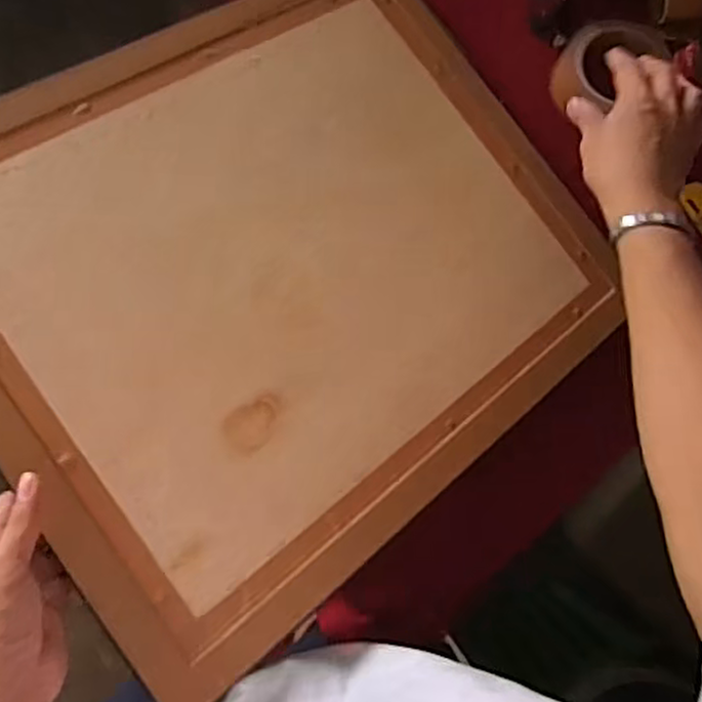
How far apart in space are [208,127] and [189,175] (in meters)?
0.047

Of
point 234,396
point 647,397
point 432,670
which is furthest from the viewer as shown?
point 234,396

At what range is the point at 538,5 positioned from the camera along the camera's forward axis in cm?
69.7

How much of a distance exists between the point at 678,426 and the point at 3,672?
1.363ft

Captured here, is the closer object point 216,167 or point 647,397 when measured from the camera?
point 647,397

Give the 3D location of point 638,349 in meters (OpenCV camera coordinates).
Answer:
(0.191, -0.003, 0.471)

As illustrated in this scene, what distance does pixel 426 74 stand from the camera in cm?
65.0

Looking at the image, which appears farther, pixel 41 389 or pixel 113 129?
pixel 113 129

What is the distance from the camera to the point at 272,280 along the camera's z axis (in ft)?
1.946

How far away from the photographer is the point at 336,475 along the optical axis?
57.3 centimetres

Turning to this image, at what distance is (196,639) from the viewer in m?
0.510

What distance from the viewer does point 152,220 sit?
0.568 m

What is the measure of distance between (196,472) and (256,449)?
4.9 cm

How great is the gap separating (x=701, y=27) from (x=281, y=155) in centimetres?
50.4

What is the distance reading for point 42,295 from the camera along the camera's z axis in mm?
526

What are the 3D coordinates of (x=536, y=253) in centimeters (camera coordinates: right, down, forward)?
(17.4, -9.4, 65.7)

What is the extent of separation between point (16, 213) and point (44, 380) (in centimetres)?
13.1

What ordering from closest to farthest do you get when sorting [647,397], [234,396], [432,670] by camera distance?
[647,397]
[432,670]
[234,396]

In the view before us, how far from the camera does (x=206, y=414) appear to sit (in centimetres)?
55.4

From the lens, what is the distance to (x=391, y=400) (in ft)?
1.972

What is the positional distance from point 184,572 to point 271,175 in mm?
322

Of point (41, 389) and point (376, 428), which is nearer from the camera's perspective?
point (41, 389)

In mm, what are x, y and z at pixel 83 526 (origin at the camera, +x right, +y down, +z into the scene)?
(-183, 116, 497)
